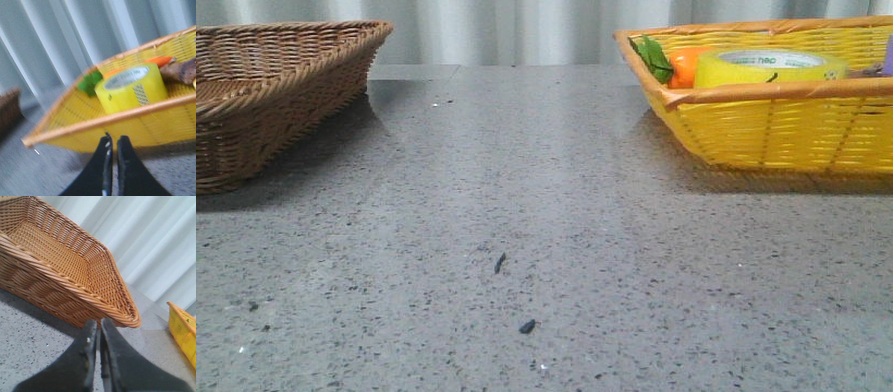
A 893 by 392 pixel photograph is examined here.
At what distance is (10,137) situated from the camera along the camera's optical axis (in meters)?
0.54

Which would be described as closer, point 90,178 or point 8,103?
point 90,178

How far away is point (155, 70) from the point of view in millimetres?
346

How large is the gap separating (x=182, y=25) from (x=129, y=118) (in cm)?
46.9

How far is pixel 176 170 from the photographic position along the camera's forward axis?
0.22 metres

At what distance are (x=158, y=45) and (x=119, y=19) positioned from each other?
236mm

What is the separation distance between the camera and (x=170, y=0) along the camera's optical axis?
57.3 cm

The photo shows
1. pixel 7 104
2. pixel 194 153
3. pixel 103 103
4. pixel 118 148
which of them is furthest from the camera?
pixel 7 104

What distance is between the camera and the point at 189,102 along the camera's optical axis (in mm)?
189

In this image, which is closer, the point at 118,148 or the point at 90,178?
the point at 90,178

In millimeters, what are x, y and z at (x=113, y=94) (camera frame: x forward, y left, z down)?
(333, -23, -6)

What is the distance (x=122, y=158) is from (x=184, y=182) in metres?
0.15

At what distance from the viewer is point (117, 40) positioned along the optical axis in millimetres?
696

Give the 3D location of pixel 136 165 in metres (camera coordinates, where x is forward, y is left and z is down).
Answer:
(0.083, -0.014, 0.025)

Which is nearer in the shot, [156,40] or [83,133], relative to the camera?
[83,133]

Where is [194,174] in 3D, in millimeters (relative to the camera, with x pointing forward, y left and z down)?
(209, -90, 72)

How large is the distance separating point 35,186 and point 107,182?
0.891 feet

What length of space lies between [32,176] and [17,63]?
0.52 metres

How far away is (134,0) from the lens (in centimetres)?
60.6

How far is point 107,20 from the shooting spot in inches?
26.52

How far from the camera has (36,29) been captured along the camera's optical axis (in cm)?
71.2

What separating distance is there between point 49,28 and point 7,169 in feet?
1.51

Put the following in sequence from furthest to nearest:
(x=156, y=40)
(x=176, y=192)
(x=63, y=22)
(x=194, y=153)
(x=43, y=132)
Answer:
1. (x=63, y=22)
2. (x=156, y=40)
3. (x=43, y=132)
4. (x=194, y=153)
5. (x=176, y=192)
